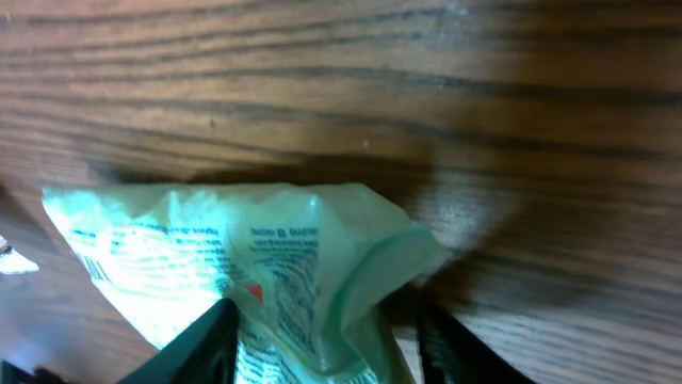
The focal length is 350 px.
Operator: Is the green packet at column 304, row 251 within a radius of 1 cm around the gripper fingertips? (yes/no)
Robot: No
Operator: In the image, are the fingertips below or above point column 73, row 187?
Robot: Below
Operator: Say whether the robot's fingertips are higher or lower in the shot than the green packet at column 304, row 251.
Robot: Lower
